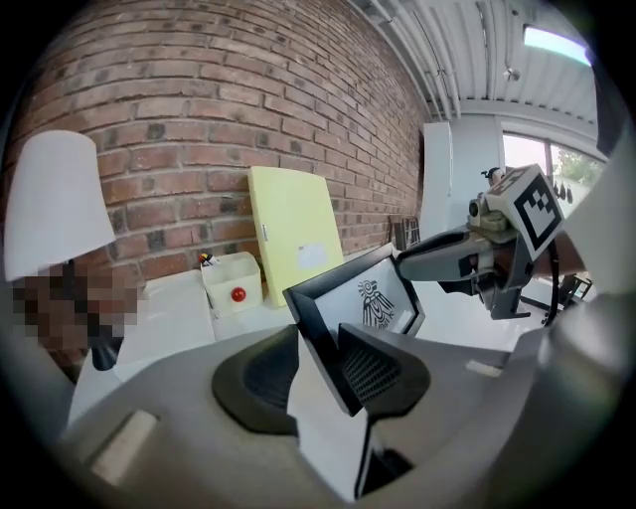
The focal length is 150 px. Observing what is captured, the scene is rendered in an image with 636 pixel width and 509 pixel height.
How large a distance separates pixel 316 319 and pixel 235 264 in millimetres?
287

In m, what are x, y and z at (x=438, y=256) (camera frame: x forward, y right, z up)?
(0.124, 0.119, -0.004)

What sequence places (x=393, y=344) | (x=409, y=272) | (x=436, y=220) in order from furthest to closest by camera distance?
(x=436, y=220)
(x=409, y=272)
(x=393, y=344)

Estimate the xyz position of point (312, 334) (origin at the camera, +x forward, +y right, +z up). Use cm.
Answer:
(9.6, -0.3, -5.6)

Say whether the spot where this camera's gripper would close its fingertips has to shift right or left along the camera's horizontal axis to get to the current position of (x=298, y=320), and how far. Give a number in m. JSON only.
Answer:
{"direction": "left", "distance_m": 0.021}

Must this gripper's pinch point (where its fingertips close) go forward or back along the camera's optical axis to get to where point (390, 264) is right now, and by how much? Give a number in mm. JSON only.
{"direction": "forward", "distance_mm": 43}

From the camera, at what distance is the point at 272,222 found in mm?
319

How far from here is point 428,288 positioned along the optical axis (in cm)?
40.9

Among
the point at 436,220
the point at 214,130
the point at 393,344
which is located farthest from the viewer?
the point at 436,220

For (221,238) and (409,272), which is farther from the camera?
(221,238)

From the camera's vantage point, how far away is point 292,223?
1.145ft

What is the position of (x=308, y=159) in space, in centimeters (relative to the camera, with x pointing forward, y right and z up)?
(43.2, -2.8, 29.8)

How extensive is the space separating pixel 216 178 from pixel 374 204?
0.724 m

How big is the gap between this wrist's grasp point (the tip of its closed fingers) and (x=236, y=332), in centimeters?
22.8

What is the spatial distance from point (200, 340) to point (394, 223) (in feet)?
3.452

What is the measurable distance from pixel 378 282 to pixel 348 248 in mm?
562

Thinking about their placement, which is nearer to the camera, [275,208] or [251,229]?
[275,208]

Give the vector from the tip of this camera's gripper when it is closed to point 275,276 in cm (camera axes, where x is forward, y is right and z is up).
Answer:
(19.9, -9.6, 0.3)

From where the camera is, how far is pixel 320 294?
0.104 m

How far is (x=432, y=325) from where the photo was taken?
260mm

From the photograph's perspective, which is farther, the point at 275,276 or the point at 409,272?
the point at 275,276

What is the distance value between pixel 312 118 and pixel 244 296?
557 mm

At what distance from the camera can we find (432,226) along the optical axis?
4.147ft

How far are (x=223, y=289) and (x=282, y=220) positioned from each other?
0.640 ft

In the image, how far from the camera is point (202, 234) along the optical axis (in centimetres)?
29.6

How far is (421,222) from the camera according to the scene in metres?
1.338

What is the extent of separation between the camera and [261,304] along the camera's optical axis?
32.8 cm
